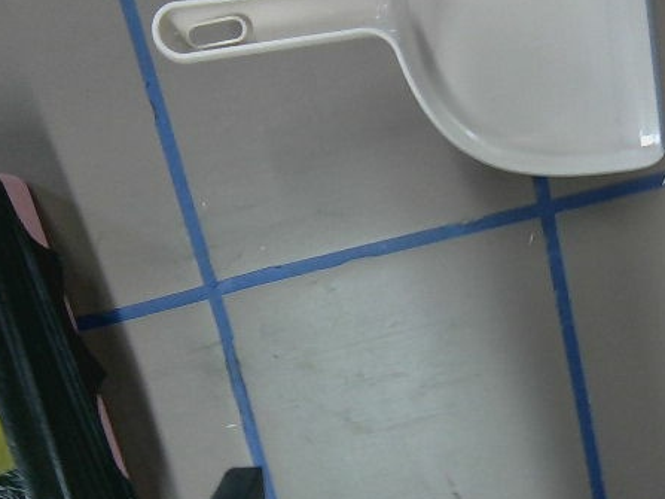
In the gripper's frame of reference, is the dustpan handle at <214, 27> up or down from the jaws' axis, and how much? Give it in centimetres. Up by 13.7 cm
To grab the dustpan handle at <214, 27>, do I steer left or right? Left
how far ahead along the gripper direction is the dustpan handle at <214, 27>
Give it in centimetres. Approximately 24.5 cm
